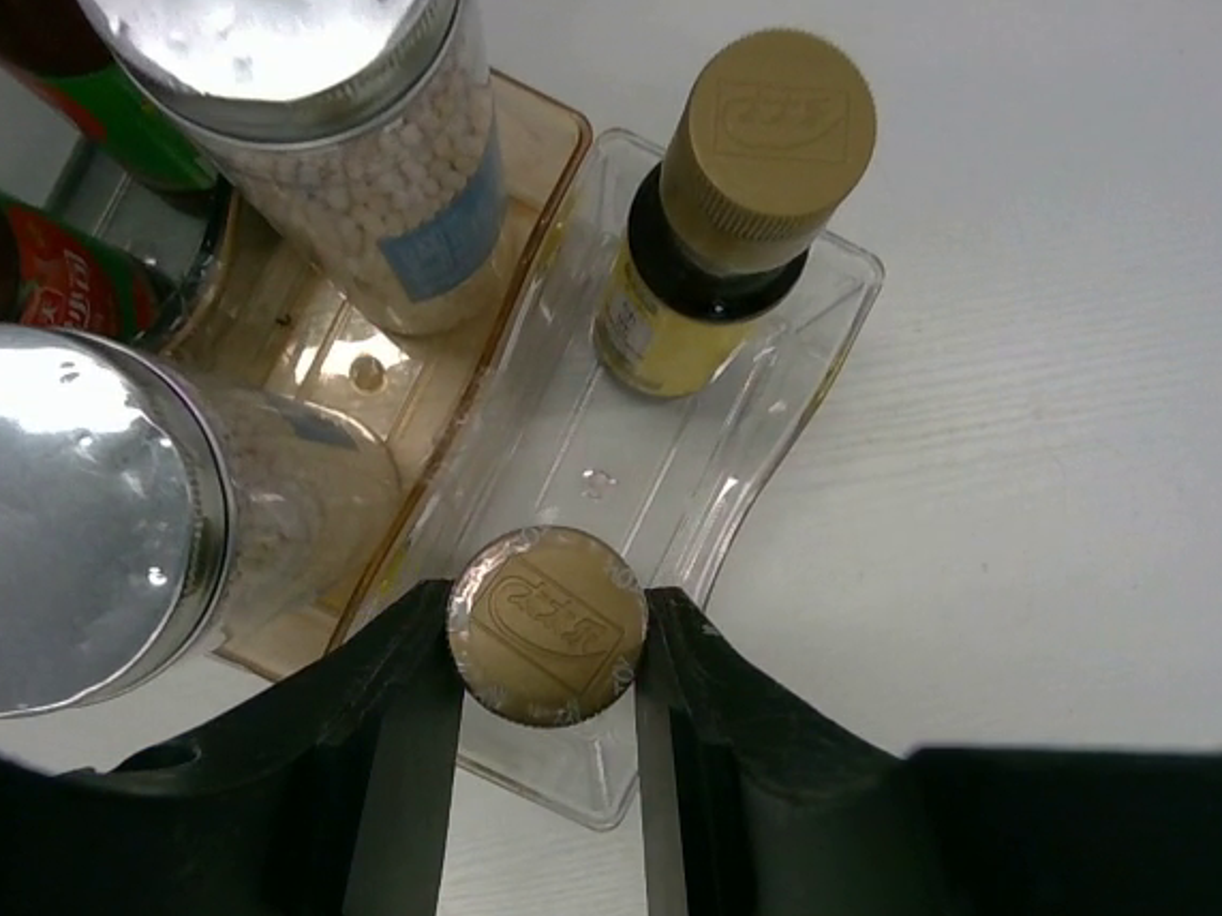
Give the 3D distance separating the cap @ [546, 606] and the silver-lidded jar @ [108, 514]. Tell me briefly. Answer: Around 6.2 cm.
What's the cap @ [546, 606]'s width? Tell me briefly. Answer: 2.8 cm or so.
